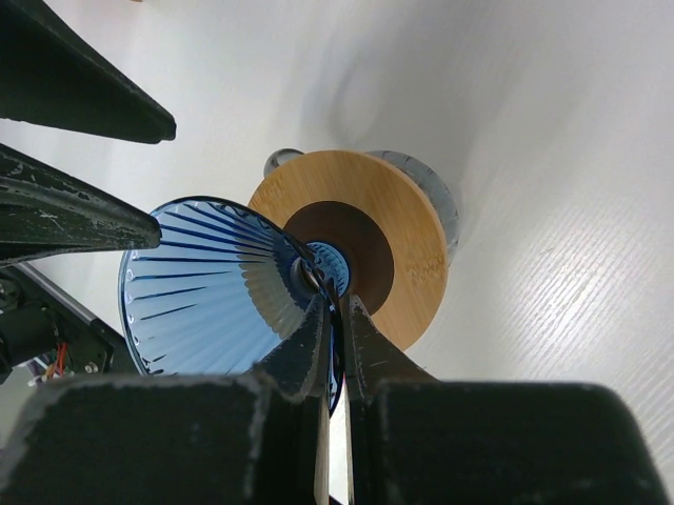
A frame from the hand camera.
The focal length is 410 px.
[INFO] farthest of point x=220, y=128 and point x=509, y=286: point x=220, y=128
[INFO] point x=512, y=188/point x=2, y=256 farther from lens: point x=512, y=188
[INFO] which nearer point x=513, y=80 or point x=616, y=432: point x=616, y=432
[INFO] sensor-to-point x=245, y=37 distance (centimetres): 32.2
[INFO] distance between point x=220, y=128 and point x=245, y=37 (centimetres): 7.5
